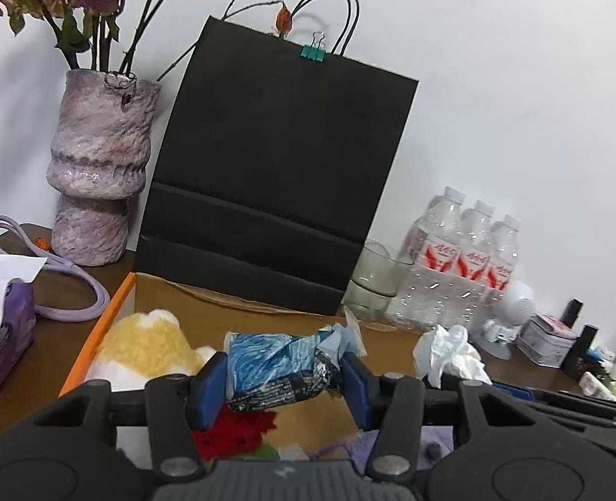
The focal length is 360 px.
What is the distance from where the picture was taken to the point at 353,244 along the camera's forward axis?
416mm

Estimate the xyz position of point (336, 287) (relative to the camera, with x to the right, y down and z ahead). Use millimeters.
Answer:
(35, 44, 434)

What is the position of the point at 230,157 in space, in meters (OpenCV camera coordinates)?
(-0.083, -0.102, 0.380)

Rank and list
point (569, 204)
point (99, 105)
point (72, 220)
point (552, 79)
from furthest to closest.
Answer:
point (569, 204) → point (552, 79) → point (72, 220) → point (99, 105)

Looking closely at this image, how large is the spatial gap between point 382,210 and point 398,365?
24.6cm

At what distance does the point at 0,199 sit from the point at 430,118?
2.344 ft

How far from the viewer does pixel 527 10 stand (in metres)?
0.436

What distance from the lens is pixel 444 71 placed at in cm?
47.0

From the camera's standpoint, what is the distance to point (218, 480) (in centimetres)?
5.2

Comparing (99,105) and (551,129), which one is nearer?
(99,105)

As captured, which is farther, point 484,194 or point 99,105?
point 484,194

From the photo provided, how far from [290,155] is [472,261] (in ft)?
1.054

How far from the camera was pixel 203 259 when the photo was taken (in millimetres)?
407

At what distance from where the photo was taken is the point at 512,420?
0.076 metres

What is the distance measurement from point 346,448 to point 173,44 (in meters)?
0.510

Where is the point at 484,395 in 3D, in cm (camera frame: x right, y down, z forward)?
(5.0, 3.9, 8.7)

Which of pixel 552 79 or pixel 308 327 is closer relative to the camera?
pixel 308 327

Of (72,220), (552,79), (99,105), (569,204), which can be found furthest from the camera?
(569,204)

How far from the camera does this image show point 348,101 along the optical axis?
0.375 meters

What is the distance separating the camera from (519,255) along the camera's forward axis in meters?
0.584

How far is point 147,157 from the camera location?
0.416 meters

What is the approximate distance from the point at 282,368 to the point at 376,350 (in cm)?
24.4

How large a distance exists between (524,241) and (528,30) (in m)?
0.381
